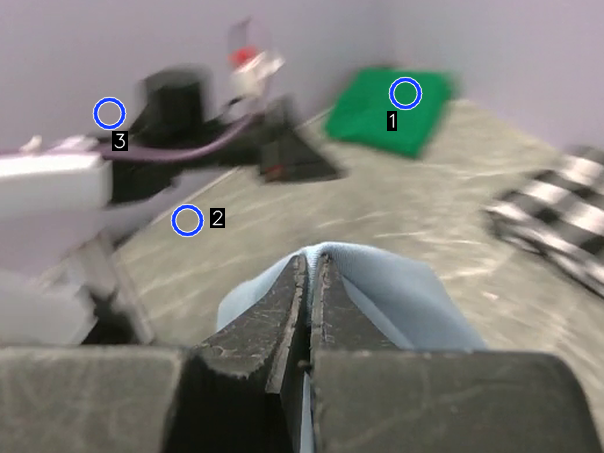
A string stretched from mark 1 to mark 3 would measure 21in.
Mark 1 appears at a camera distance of 34in.
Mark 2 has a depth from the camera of 34in.
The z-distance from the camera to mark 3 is 30in.
